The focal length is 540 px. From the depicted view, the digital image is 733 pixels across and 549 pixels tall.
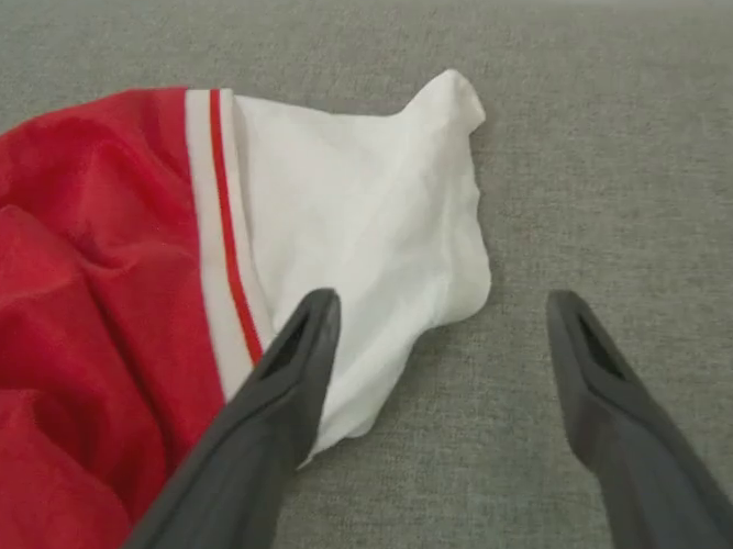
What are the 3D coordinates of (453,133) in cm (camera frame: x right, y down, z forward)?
(3.3, -5.5, 20.5)

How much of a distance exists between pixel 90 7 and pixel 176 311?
212 millimetres

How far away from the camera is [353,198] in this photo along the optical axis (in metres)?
0.202

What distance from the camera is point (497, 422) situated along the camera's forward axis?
0.546 ft

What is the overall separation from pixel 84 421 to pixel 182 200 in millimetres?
80

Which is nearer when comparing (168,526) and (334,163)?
(168,526)

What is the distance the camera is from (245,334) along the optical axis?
174mm

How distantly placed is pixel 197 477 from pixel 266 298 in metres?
0.116

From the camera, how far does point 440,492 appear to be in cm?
16.0

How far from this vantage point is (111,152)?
20.1 centimetres

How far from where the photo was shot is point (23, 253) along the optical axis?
0.167m

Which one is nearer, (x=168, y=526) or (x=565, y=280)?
(x=168, y=526)

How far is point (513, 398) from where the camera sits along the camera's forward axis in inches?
6.66

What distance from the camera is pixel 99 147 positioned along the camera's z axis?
0.656ft

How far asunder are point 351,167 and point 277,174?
28 millimetres

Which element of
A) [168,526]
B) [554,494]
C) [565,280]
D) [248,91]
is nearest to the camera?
[168,526]

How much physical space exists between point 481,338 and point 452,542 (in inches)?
2.37

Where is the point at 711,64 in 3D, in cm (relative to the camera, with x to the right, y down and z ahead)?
(16.1, -9.9, 22.8)

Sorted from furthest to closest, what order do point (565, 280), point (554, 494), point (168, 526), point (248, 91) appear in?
point (248, 91)
point (565, 280)
point (554, 494)
point (168, 526)

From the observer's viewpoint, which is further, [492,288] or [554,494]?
[492,288]

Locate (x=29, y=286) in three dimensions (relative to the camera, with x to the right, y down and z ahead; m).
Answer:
(-0.091, 0.003, 0.161)

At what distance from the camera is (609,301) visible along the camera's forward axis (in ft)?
0.589

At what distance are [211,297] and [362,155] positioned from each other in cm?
7.7
